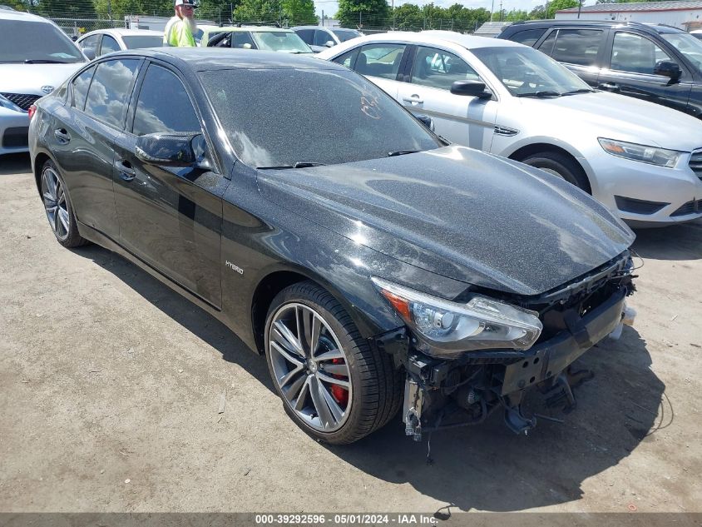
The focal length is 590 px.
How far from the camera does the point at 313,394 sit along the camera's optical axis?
9.07 ft

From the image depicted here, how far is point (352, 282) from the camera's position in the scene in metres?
2.41

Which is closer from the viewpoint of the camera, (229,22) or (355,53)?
(355,53)

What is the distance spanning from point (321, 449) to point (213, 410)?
0.65 m

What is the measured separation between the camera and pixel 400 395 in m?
2.52

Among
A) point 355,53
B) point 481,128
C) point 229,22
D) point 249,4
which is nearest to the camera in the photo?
point 481,128

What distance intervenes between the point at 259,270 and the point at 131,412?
1.03 m

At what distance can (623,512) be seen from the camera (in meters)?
2.46

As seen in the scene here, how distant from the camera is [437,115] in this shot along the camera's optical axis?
617cm

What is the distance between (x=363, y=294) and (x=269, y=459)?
3.15 ft

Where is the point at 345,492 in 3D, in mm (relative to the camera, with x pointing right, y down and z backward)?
(-23, 992, -2541)

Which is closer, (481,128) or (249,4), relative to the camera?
(481,128)

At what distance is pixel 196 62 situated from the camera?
3.53 meters

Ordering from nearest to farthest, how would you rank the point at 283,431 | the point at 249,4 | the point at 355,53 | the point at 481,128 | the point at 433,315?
the point at 433,315 → the point at 283,431 → the point at 481,128 → the point at 355,53 → the point at 249,4

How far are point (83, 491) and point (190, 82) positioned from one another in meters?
2.19

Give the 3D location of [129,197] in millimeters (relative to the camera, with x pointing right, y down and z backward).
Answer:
(-1399, -415, -3696)

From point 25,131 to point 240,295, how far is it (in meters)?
5.73

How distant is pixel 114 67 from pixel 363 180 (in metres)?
2.24

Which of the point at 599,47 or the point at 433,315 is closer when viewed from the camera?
the point at 433,315

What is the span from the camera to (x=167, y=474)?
262 centimetres

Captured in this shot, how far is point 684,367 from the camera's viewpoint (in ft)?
11.6

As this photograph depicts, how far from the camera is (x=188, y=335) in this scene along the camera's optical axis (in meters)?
3.77

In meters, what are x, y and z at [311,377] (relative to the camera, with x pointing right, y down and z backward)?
(-0.19, 0.54, -2.78)
